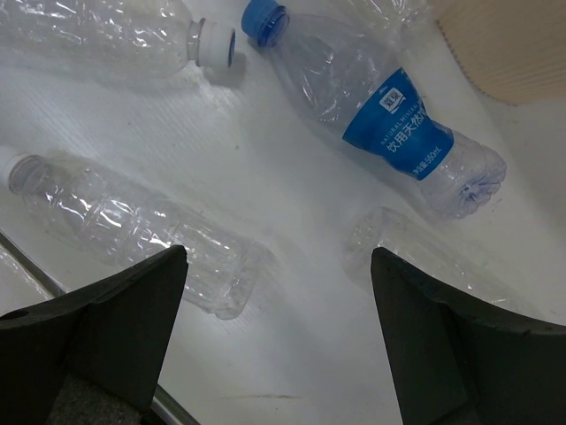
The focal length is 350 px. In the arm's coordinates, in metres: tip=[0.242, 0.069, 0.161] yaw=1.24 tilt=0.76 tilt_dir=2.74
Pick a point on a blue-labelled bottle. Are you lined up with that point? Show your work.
Blue-labelled bottle: pixel (348, 84)
Where the gripper would land if lowered straight down: (273, 213)
Error right in the image ≈ 0.051 m
Error up in the image ≈ 0.095 m
Image right, in the arm's axes = (cos(yaw), sin(yaw)) = (cos(1.24), sin(1.24)) = (0.325, 0.946)
Image up, in the arm's axes = (-sin(yaw), cos(yaw)) = (-0.946, 0.325)
Move = error right × image right + error up × image up = 0.051 × (0.325, 0.946) + 0.095 × (-0.946, 0.325) = (-0.073, 0.079) m
Target = tip + move = (0.242, 0.069) + (-0.073, 0.079) = (0.169, 0.148) m
Distance to move = √((-0.073)² + 0.079²) = 0.108 m
Lined up (within 0.02 m)? 0.108 ≥ 0.02, so no
